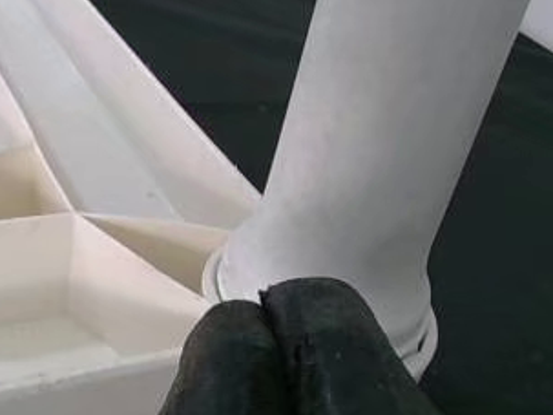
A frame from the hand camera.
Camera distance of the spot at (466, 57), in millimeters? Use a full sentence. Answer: The camera sees the spot at (466, 57) at a depth of 135 millimeters.
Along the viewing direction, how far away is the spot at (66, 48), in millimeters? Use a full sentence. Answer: In camera coordinates, the spot at (66, 48) has a depth of 318 millimeters.
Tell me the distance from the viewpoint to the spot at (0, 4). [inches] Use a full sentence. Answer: The depth of the spot at (0, 4) is 13.9 inches.
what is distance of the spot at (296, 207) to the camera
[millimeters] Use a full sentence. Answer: The spot at (296, 207) is at a depth of 155 millimeters.
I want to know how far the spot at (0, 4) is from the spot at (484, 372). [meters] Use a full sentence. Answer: distance from the spot at (0, 4) to the spot at (484, 372) is roughly 0.276 meters
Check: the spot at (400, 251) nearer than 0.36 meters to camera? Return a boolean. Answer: true
